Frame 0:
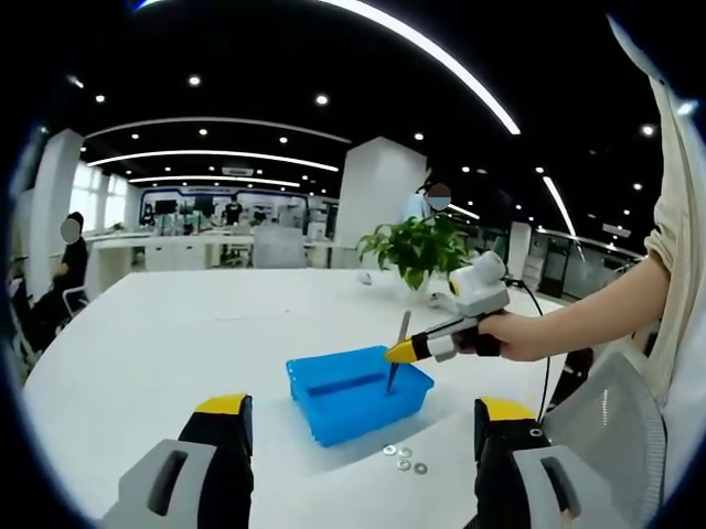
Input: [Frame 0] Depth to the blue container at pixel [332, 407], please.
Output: The blue container at pixel [332, 407] lies at roughly 283 millimetres from the camera.
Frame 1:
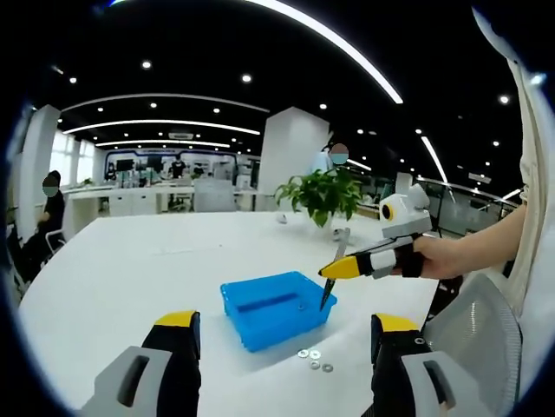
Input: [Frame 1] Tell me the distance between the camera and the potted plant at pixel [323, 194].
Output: The potted plant at pixel [323, 194] sits 720 millimetres from the camera.
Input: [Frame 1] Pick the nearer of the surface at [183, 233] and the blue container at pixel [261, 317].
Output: Of the surface at [183, 233] and the blue container at pixel [261, 317], the shallower in depth is the blue container at pixel [261, 317].
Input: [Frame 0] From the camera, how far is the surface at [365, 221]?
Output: Along the camera's viewing axis, the surface at [365, 221] is 3074 millimetres out.
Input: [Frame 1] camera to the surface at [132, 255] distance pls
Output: The depth at the surface at [132, 255] is 390 millimetres.
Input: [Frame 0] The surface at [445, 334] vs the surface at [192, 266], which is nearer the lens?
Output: Looking at the surface at [445, 334] and the surface at [192, 266], what sits nearer the lens is the surface at [445, 334].
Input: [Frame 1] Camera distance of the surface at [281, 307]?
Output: From the lens, the surface at [281, 307] is about 325 millimetres away.
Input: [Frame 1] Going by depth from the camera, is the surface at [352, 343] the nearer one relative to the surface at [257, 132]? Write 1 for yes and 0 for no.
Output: 1
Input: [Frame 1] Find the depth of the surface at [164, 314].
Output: Measured from the camera, the surface at [164, 314] is 240 millimetres away.
